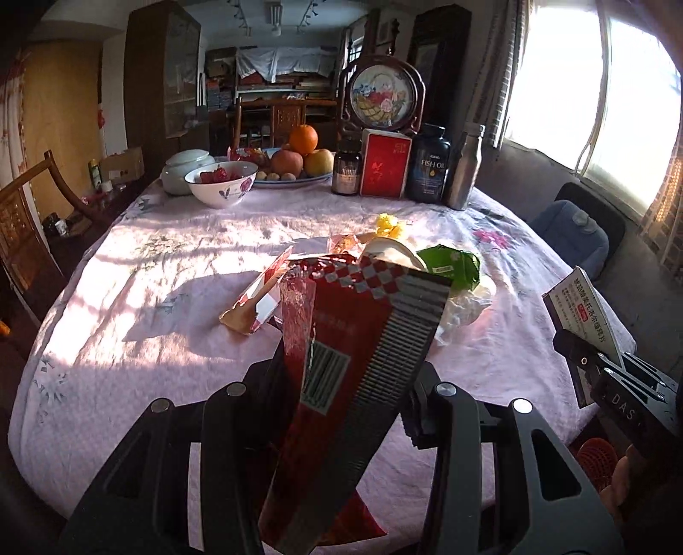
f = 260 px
> depth from camera for the spot at [183, 398]
Roughly 7 inches.
> Is it more than 90 inches from the camera to the spot at [447, 126]?
Nope.
> Need depth of the red snack bag at [354, 367] from the camera.
Roughly 3 inches.
> For this image, determine the depth of the spot at [243, 324].
Roughly 10 inches.
> Say how much deeper the spot at [372, 63] sits than the spot at [547, 318].
Roughly 10 inches.
> From this vantage point, how far off is the spot at [247, 90]?
Roughly 151 inches.
> Checking: how far is the spot at [547, 318] from the red snack bag at [354, 367]?
Roughly 15 inches.
> How far is the spot at [333, 373] from me, looking through this camera?
Roughly 3 inches.
